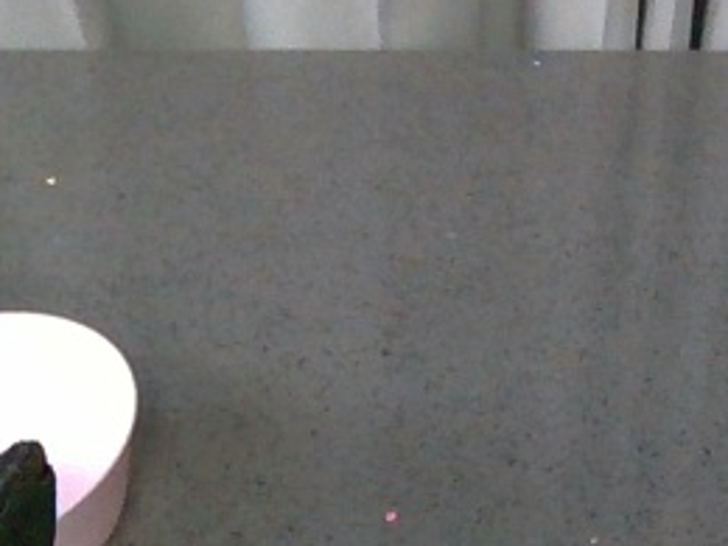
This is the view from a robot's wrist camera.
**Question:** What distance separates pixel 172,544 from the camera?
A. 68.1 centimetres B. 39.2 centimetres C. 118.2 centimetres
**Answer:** B

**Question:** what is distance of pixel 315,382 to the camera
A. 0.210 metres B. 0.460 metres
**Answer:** B

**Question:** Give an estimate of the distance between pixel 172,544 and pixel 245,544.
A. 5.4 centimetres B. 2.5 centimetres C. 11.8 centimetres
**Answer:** B

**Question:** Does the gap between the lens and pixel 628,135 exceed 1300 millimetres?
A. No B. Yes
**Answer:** A

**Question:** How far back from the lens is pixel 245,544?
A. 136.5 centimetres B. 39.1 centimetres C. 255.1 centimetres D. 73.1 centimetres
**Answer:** B

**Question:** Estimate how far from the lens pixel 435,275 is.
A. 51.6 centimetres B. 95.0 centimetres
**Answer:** A

